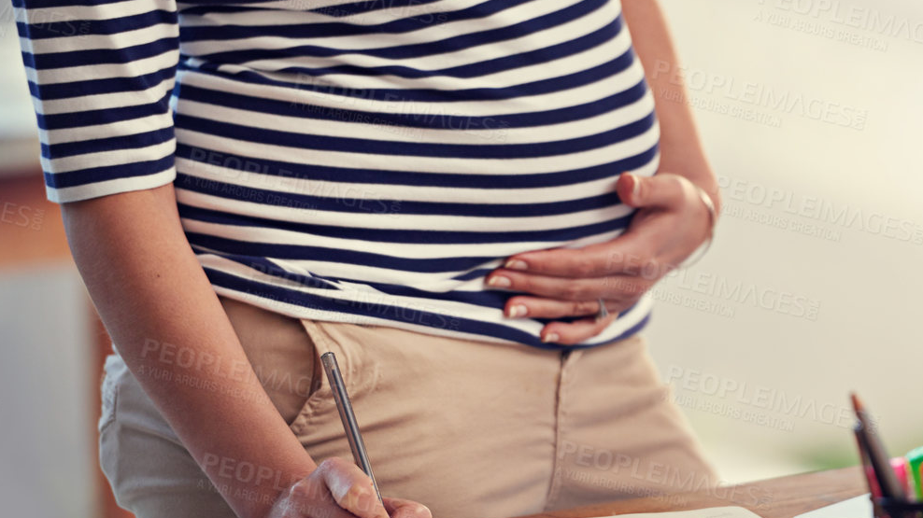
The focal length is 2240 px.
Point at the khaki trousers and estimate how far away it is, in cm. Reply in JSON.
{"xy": [414, 430], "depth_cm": 150.2}
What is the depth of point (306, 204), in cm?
146.9
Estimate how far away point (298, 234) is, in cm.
146.6
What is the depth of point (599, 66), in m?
1.597
